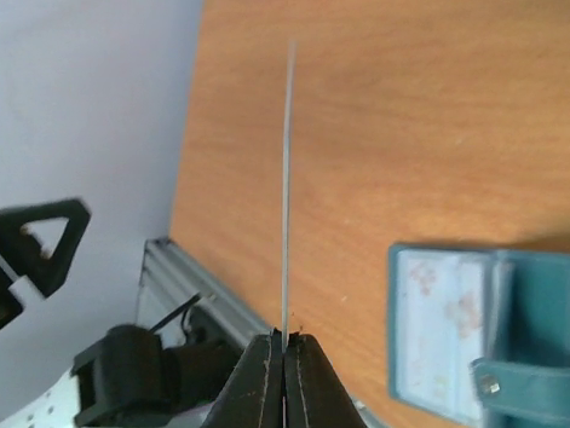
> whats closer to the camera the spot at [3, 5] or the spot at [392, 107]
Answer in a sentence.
The spot at [392, 107] is the nearer one.
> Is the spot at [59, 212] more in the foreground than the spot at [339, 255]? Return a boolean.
true
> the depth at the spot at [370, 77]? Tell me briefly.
Looks like 0.359 m.
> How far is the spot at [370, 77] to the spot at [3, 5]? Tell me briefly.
Around 0.497 m, point to point.
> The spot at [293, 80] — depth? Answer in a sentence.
That's 0.444 m.
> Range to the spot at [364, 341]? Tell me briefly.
0.357 m or so.
